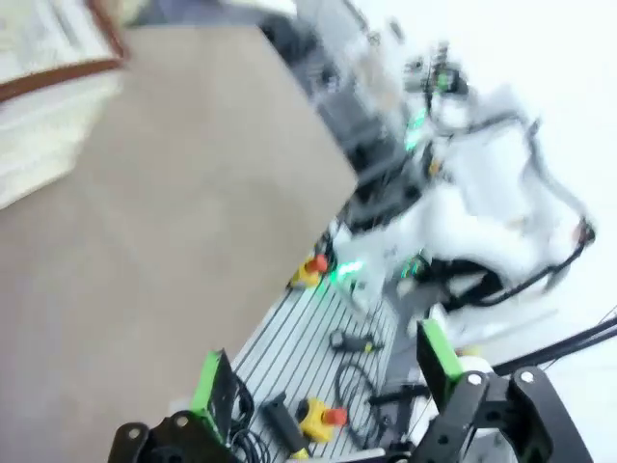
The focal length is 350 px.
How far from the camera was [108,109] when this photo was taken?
44.5cm

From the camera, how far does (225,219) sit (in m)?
0.582

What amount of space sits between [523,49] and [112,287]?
14.846 feet

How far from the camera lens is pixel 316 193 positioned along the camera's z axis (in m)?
0.863

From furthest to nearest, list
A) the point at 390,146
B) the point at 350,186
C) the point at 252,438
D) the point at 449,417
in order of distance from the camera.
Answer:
the point at 390,146 → the point at 350,186 → the point at 252,438 → the point at 449,417

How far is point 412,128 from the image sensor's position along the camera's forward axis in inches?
107.80

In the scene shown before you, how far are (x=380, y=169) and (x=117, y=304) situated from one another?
104.67 inches

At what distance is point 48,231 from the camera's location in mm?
329

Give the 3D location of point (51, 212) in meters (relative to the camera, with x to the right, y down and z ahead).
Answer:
(-0.321, -0.045, 0.338)

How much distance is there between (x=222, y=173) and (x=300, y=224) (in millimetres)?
217

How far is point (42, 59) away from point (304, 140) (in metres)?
0.701

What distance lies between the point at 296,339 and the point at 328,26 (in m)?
4.042

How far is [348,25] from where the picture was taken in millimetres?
3538

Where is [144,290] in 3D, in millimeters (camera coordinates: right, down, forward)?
(-223, 53, 415)

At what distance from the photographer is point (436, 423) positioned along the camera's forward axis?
0.264ft

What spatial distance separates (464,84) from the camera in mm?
728

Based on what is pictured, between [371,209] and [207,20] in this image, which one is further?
[371,209]

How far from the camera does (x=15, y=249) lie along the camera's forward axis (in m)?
0.288

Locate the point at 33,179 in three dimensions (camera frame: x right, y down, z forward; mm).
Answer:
(-324, -80, 301)

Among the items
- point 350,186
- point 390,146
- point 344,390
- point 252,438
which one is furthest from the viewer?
point 390,146

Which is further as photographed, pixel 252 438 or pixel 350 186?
pixel 350 186

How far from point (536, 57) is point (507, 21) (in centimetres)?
54.3

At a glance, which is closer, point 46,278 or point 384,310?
point 46,278
